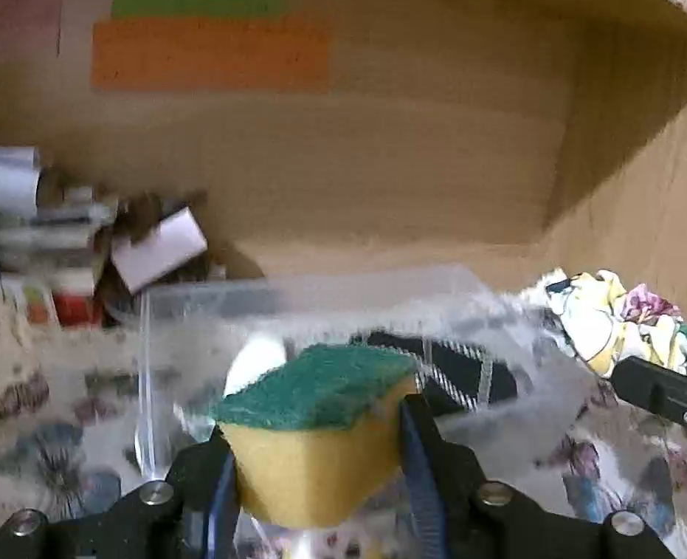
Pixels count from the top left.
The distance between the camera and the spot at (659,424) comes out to 28.6 centimeters.
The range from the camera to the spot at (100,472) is 22.7 centimeters.
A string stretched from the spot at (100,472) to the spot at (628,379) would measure 28.2 centimeters.
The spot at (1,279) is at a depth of 24.1 centimeters.
